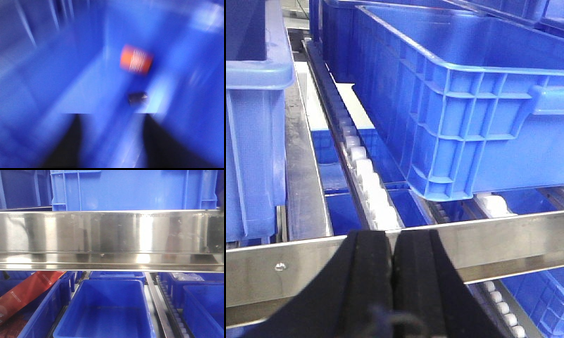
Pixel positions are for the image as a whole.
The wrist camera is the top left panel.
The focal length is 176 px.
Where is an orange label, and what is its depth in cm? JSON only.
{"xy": [136, 59], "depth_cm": 42.1}
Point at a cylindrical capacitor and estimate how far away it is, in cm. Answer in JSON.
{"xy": [136, 98], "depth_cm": 37.8}
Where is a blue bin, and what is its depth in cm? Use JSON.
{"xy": [52, 80], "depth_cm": 33.5}
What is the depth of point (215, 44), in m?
0.357
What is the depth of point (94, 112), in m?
0.364
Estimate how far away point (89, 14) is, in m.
0.365
